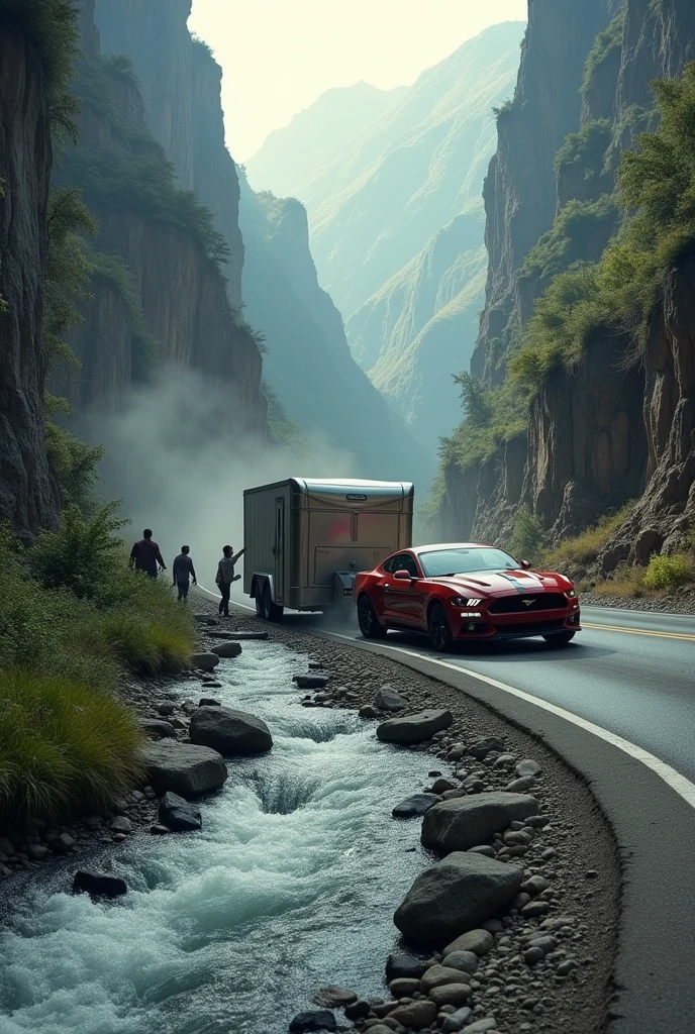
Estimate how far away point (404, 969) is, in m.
4.68
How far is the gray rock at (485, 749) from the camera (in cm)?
830.5
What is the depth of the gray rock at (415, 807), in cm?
722.9
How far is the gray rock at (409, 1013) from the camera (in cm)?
416.8
